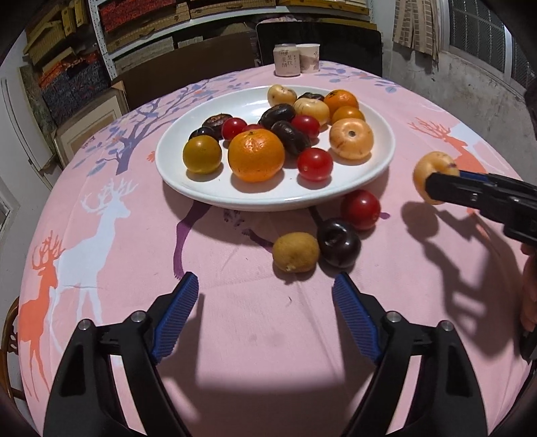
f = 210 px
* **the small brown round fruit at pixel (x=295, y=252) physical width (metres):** 0.03
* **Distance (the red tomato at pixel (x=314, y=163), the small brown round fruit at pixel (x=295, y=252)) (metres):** 0.07
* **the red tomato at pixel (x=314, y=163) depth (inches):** 6
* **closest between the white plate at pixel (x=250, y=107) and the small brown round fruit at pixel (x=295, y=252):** small brown round fruit
